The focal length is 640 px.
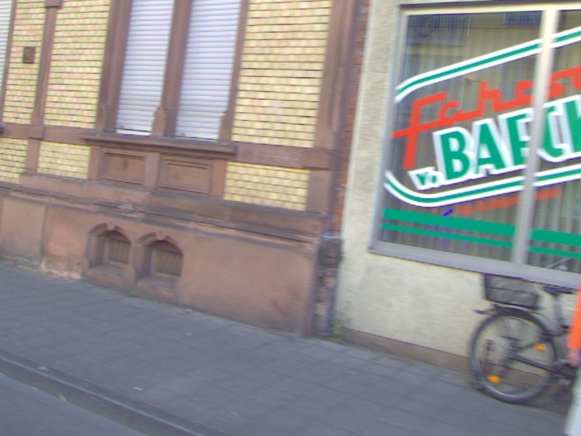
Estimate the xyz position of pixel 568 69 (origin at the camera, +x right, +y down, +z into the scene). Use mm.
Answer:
(2343, -1202, 5285)

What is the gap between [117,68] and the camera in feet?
26.2

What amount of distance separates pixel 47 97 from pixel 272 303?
174 inches

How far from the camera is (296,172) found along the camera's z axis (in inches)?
255

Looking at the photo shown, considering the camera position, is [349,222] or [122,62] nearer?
[349,222]

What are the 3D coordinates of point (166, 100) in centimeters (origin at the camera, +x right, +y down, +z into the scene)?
(-144, -132, 748)

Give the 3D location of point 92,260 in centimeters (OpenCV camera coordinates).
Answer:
(-239, 50, 780)

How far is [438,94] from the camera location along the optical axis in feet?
19.5

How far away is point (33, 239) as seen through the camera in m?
8.25

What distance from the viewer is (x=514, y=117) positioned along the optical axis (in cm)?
555

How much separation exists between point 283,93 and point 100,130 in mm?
2654

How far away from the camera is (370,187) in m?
6.18

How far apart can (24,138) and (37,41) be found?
133cm

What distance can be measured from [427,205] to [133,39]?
171 inches

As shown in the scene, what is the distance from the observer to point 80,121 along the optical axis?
8.16 m

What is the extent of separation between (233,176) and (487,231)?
2.72 m

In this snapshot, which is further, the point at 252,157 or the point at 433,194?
the point at 252,157

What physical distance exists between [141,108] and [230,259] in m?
2.45

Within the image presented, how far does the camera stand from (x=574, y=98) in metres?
5.33

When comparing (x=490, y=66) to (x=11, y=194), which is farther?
(x=11, y=194)

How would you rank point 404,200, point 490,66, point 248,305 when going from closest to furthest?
point 490,66 < point 404,200 < point 248,305

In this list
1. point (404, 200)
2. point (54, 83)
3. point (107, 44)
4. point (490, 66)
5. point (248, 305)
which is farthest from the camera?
point (54, 83)

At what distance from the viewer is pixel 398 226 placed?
22.0 feet
